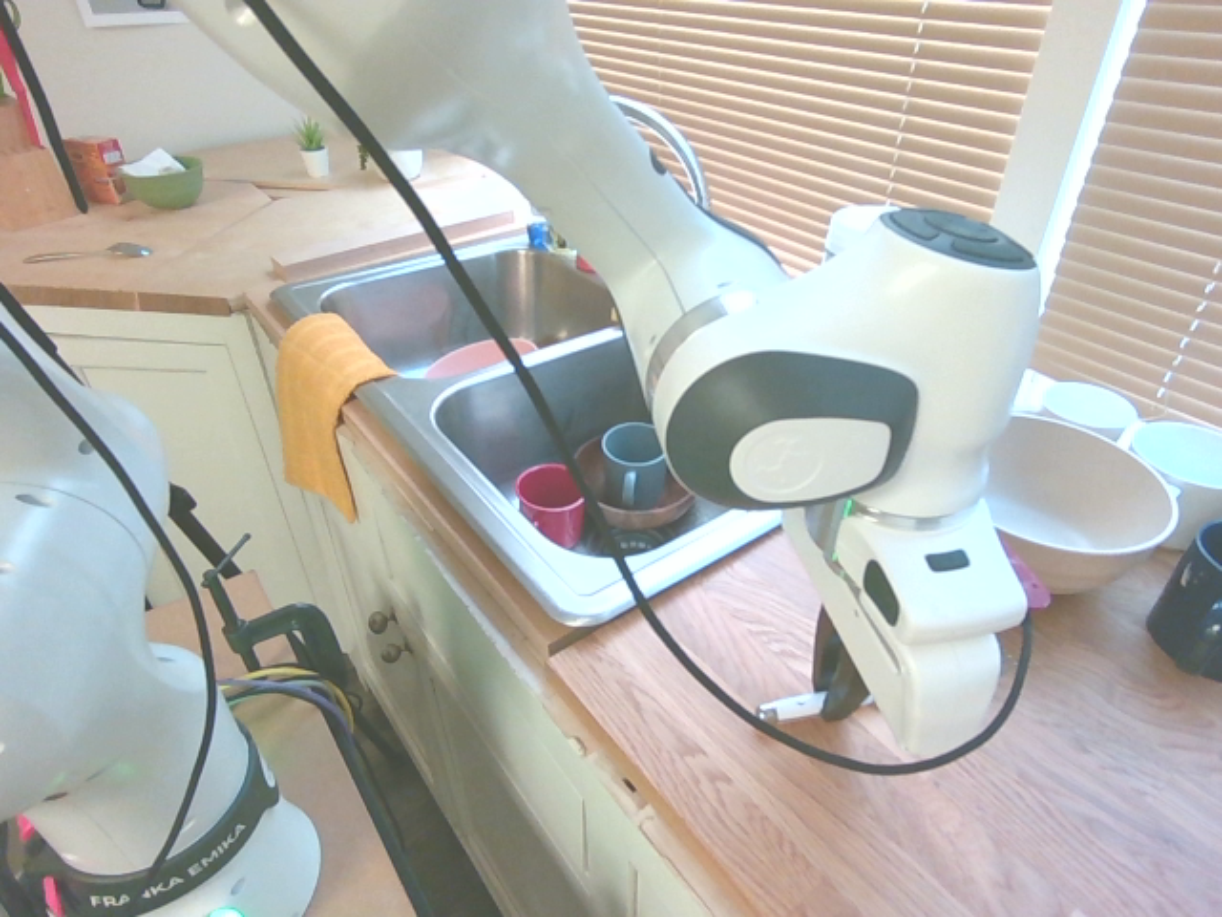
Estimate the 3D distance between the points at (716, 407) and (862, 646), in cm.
20.1
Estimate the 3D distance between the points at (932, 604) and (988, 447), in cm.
7.8
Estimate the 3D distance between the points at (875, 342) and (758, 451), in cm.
6.6
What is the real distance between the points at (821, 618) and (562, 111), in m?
0.350
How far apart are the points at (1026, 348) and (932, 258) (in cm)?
6.2
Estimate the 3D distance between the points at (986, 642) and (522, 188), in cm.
31.3
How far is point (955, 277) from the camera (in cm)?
29.9
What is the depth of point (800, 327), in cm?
31.0
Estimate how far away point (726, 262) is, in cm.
36.9
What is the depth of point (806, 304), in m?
0.314
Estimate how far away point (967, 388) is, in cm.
32.3
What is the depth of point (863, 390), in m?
0.306
